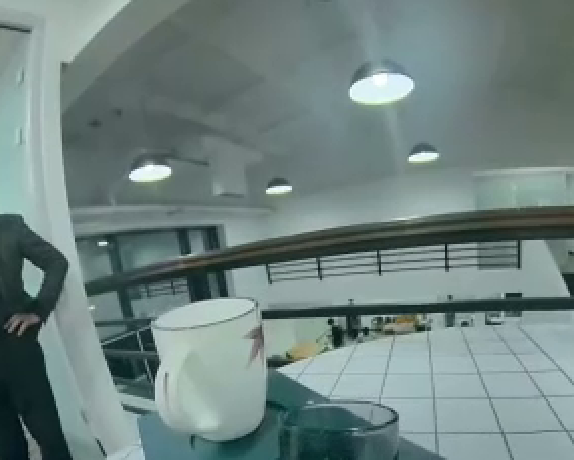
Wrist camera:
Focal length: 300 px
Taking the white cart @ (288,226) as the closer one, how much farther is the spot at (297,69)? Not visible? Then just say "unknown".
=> unknown
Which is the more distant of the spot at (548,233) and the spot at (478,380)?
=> the spot at (548,233)
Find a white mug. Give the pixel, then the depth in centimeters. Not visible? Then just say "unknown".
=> (214,362), 17 cm
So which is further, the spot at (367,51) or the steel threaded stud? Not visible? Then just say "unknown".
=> unknown
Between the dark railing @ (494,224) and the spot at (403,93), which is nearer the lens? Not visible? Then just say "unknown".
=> the dark railing @ (494,224)
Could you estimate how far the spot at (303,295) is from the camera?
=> 680 cm
